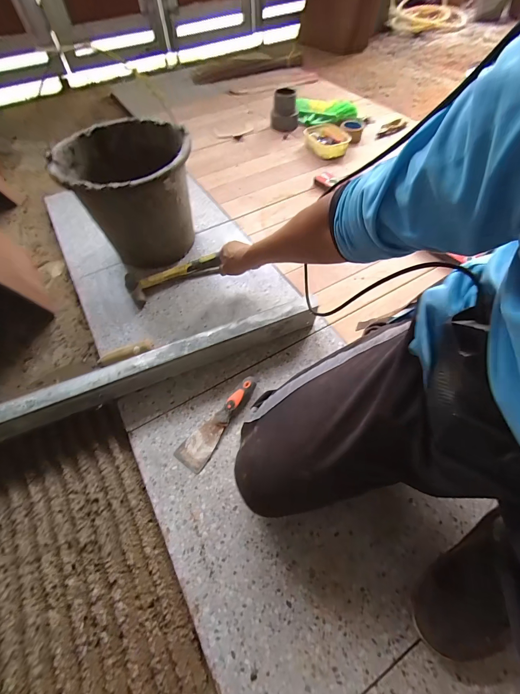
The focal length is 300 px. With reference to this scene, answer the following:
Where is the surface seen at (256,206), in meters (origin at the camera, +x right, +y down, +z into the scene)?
(-0.011, -0.472, 1.000)

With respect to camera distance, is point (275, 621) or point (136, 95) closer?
point (275, 621)

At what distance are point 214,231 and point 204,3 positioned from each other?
1.843 meters

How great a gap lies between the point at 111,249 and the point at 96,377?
48.2cm

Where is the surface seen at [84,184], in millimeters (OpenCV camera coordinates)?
(-359, -332, 609)

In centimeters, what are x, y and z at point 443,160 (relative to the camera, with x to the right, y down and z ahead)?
(13.2, -13.5, 21.5)

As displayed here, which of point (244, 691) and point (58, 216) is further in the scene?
point (58, 216)

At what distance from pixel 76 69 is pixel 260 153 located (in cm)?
162.1

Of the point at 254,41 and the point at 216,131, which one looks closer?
the point at 216,131

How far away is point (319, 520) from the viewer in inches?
19.53

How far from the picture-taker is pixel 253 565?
0.469m

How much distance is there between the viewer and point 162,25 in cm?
179.4

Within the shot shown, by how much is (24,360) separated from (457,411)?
0.895m

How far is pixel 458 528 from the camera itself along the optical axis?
478 mm

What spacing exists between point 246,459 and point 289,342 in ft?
1.032

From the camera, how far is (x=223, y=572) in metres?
0.464

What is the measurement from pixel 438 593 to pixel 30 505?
664 mm

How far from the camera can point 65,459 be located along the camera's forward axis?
1.875 feet

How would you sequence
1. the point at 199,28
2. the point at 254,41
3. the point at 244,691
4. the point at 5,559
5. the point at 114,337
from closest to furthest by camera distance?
1. the point at 244,691
2. the point at 5,559
3. the point at 114,337
4. the point at 199,28
5. the point at 254,41

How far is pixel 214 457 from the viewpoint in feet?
1.831

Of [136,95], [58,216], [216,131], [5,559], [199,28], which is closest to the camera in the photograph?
[5,559]

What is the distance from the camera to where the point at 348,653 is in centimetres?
40.9

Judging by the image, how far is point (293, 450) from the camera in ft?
1.292
